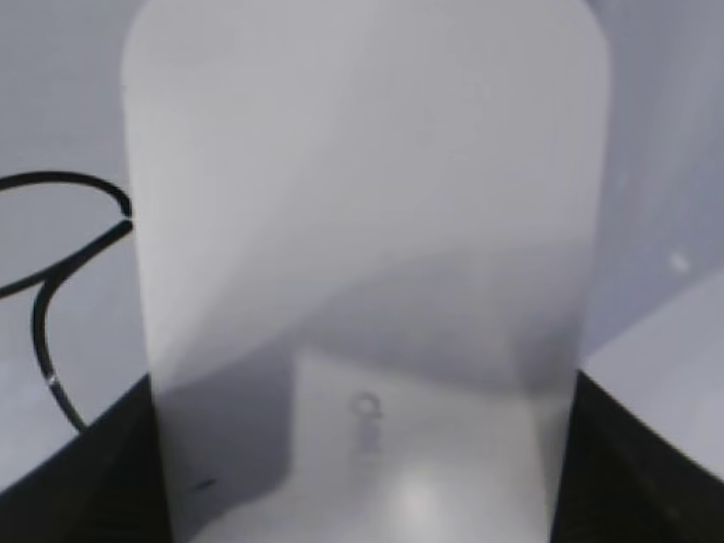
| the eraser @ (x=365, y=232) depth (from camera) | 0.09 m |
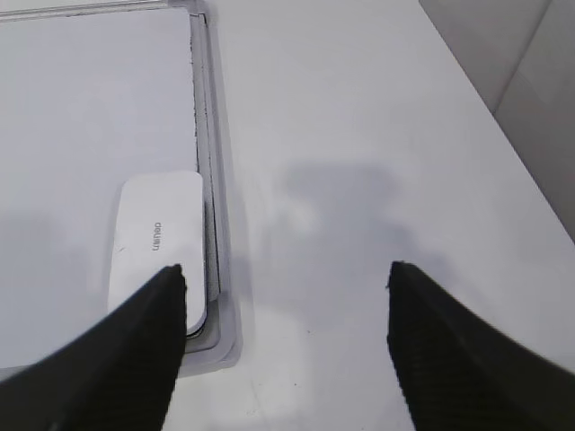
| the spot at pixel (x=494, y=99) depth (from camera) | 0.69 m |
